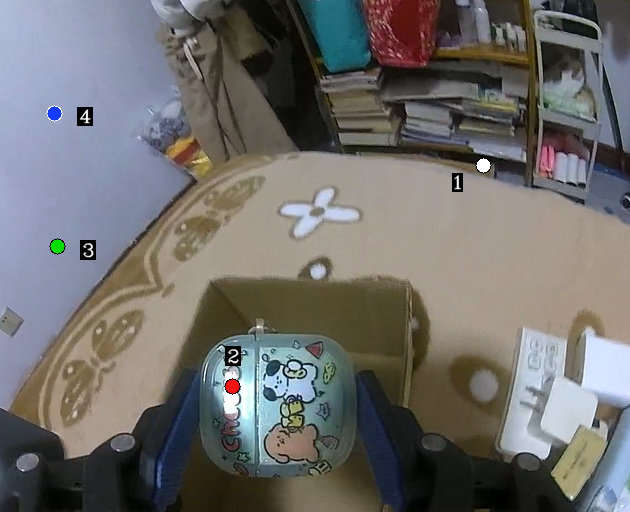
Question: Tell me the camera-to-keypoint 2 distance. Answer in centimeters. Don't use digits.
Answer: Eleven centimetres.

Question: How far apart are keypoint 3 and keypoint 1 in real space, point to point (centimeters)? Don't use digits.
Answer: One hundred forty-seven centimetres.

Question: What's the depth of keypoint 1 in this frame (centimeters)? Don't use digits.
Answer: Ninety-nine centimetres.

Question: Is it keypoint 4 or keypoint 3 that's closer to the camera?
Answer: Keypoint 4.

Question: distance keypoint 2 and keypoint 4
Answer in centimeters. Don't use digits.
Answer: One hundred twenty-two centimetres.

